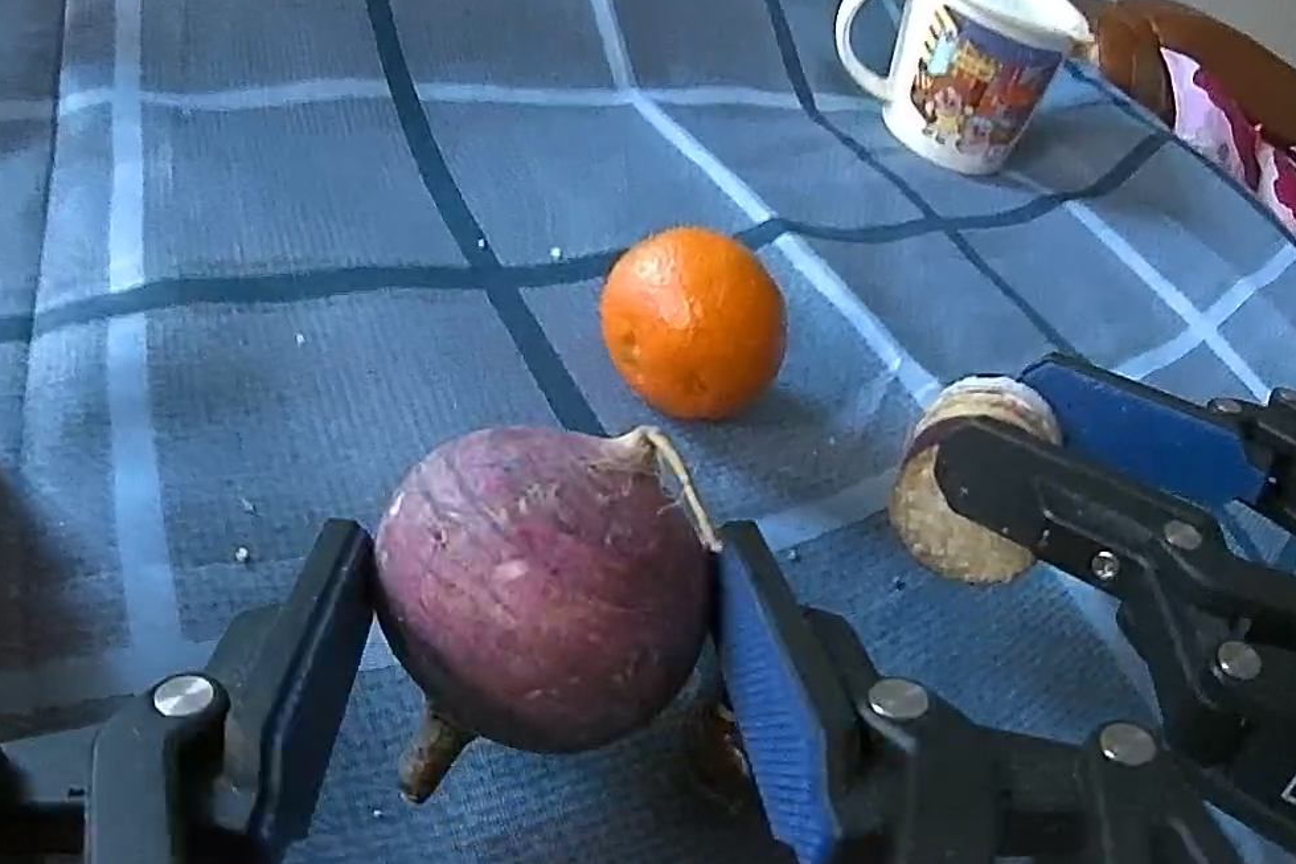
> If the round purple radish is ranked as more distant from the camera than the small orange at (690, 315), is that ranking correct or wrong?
Wrong
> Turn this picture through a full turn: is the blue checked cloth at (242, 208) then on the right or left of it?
Left
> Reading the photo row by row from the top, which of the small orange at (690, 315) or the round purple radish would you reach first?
The small orange
